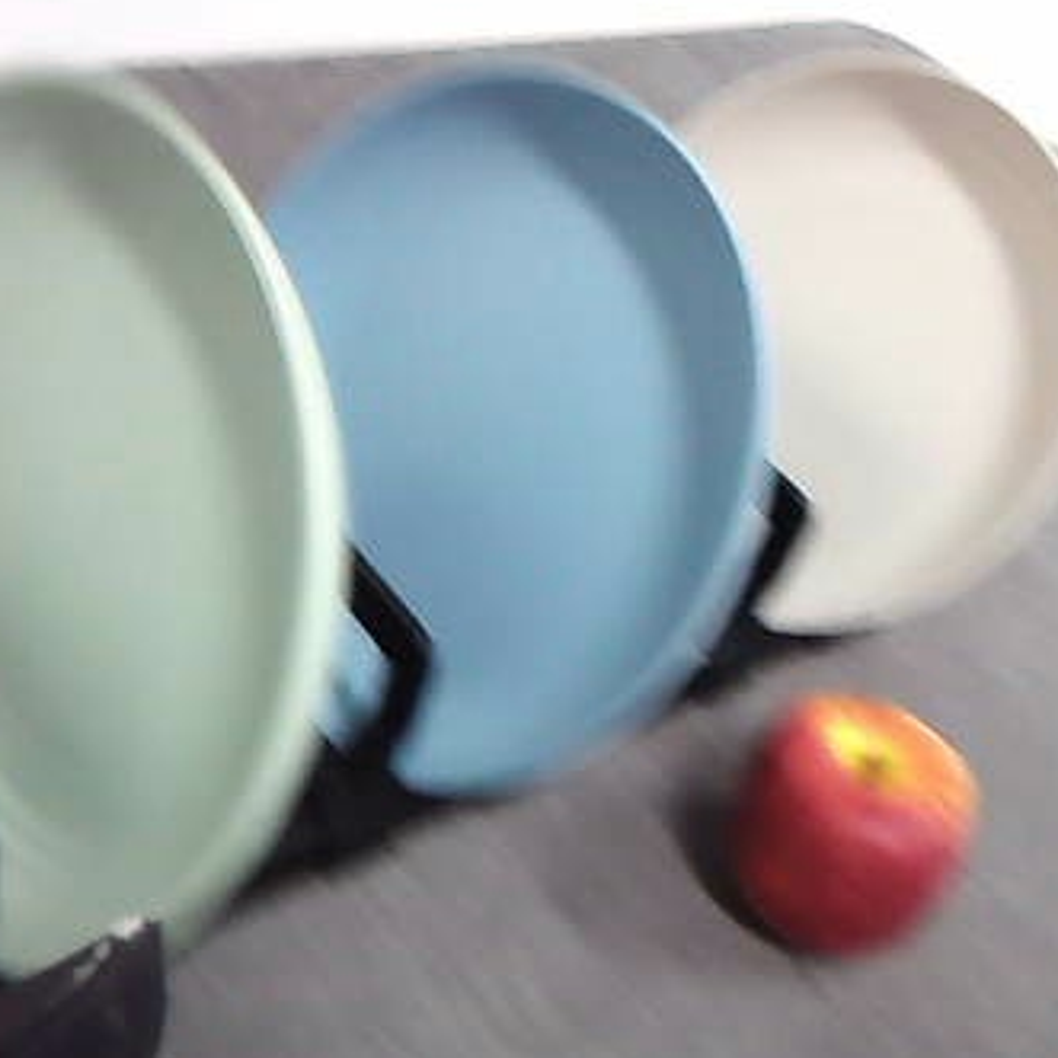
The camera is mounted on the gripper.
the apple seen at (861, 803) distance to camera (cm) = 41.9
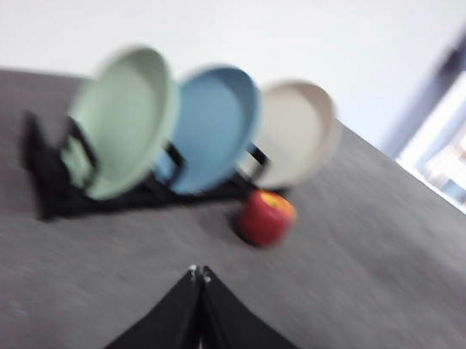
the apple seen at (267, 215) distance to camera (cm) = 50.9
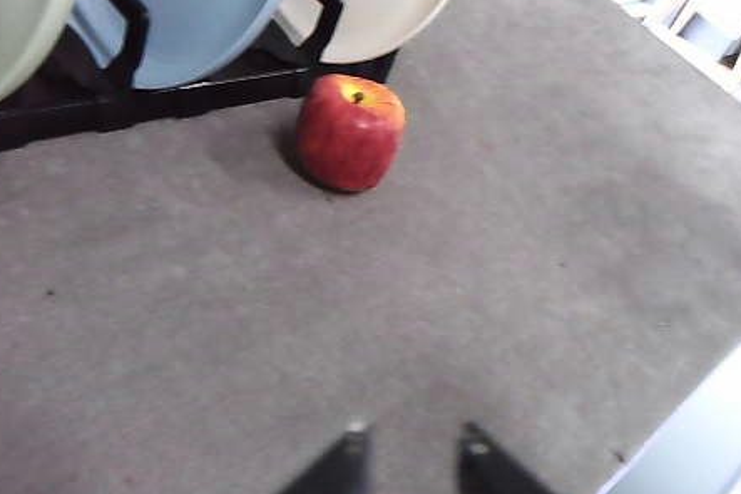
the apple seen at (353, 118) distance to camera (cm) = 48.2
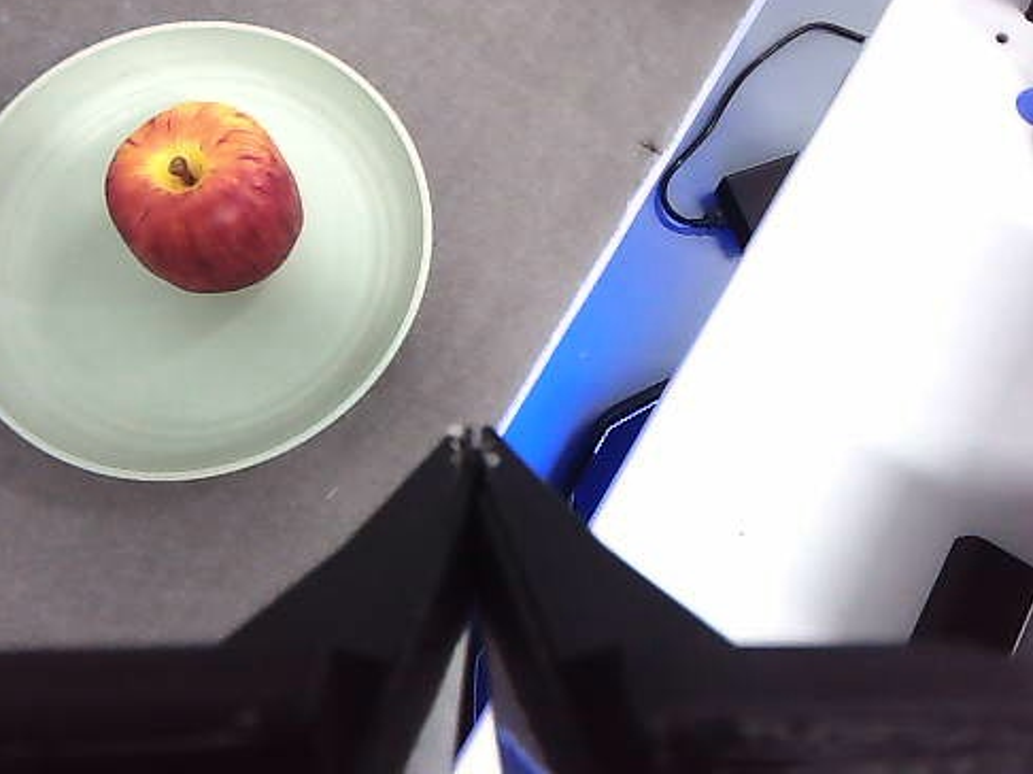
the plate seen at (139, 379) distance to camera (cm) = 40.4
